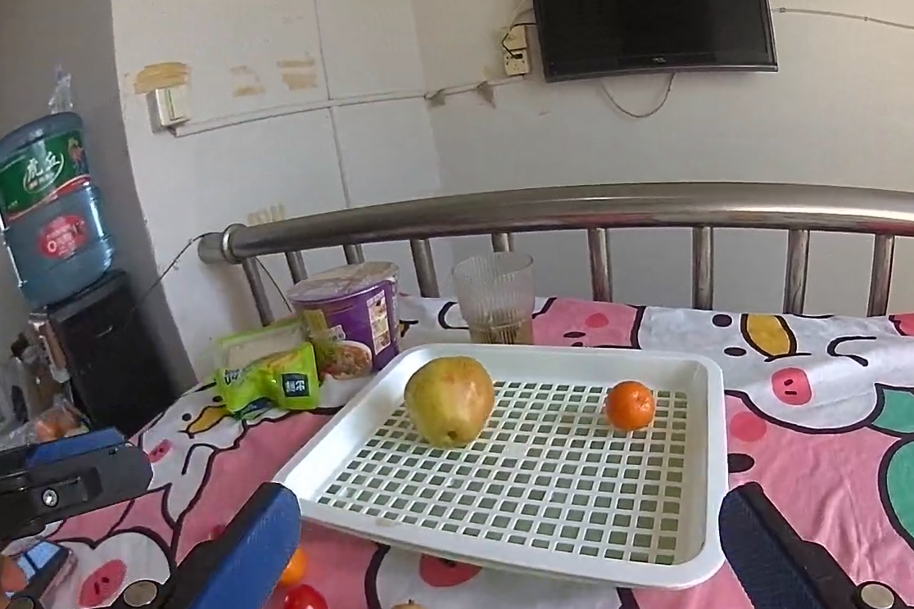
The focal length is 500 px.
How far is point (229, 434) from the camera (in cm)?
45.8
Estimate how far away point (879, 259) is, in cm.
53.4
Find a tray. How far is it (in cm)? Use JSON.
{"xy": [551, 491], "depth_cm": 34.0}
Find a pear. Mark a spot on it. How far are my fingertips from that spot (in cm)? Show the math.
Where the fingertips would meet: pixel (508, 480), depth ≈ 12.9 cm
Pear: pixel (451, 391), depth ≈ 37.8 cm
Ahead = object depth − fingertip depth = 37.8 − 12.9 = 24.9 cm
Right of the fingertips ≈ -4.1 cm
Down from the fingertips ≈ 0.1 cm
Total distance = √(ahead² + right² + down²) = √(24.9² + (-4.1)² + 0.1²) = 25.2 cm
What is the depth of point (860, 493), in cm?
28.6
